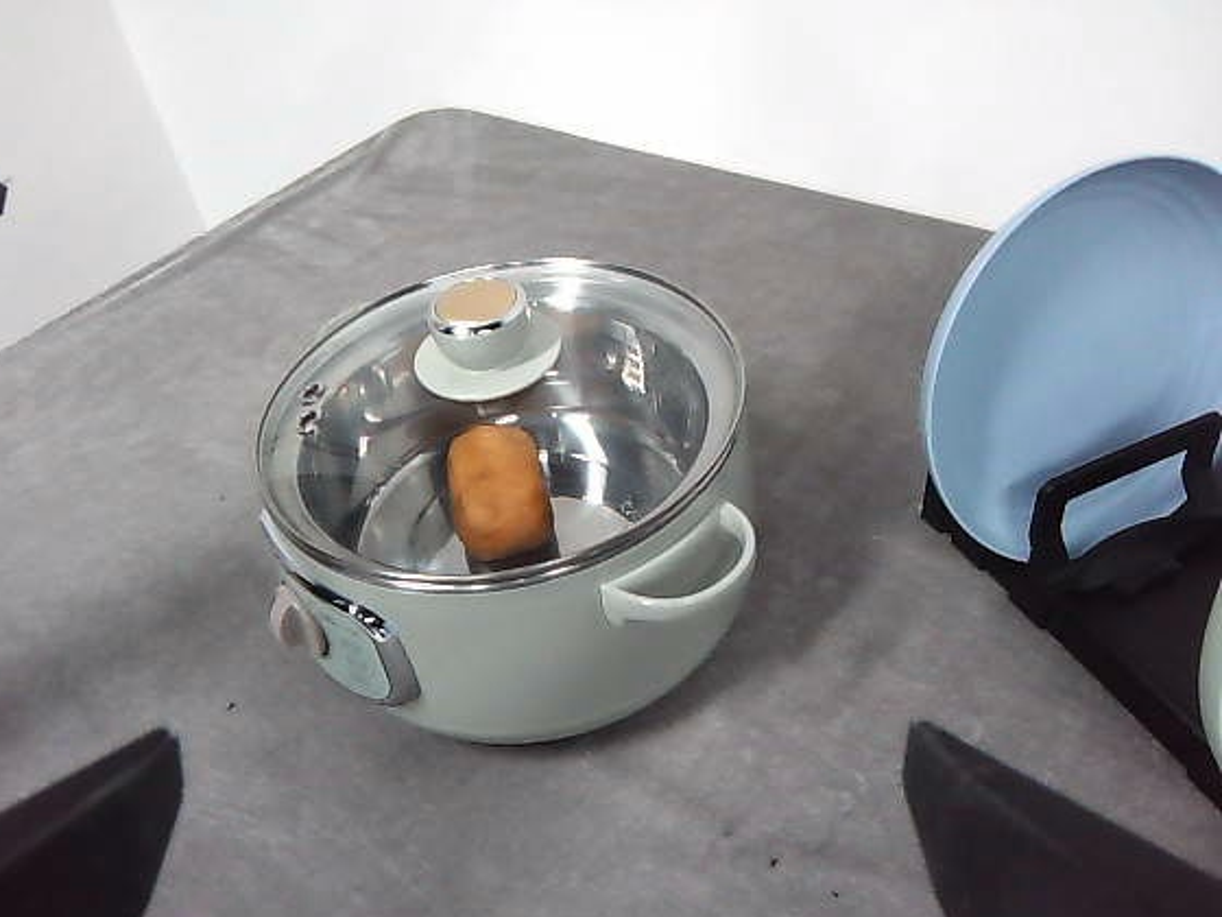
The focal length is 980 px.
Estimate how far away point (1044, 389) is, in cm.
49.8
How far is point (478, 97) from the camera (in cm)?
103.5
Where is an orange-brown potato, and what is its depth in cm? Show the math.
Position in the image: (502, 511)
Edges: (452, 500), (544, 482)
Size in pixels = sqrt((544 - 452)**2 + (500 - 482)**2) = 94 px
Real size ~ 4.8 cm
Depth = focal length * real size / size in pixels = 980 * 4.8 / 94 = 50.0 cm
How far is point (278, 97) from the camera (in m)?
1.265
